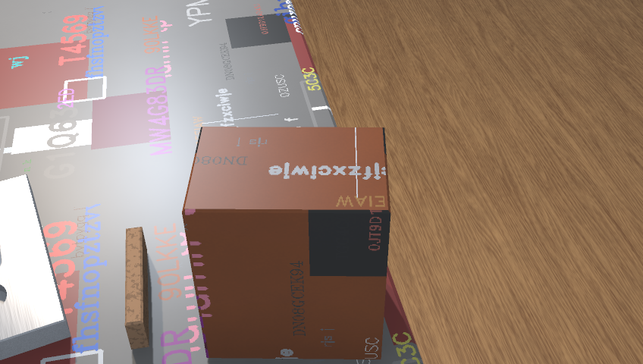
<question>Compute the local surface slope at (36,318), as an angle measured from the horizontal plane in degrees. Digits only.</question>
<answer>0</answer>
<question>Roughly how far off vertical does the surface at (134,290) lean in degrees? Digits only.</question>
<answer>90</answer>
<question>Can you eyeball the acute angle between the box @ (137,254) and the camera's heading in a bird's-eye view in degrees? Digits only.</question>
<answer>10</answer>
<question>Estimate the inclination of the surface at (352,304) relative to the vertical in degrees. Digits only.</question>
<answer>0</answer>
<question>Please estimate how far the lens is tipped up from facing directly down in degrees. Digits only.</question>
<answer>49</answer>
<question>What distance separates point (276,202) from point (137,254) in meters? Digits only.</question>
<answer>0.093</answer>
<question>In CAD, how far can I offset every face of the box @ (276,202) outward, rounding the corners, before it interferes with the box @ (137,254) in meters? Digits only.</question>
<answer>0.023</answer>
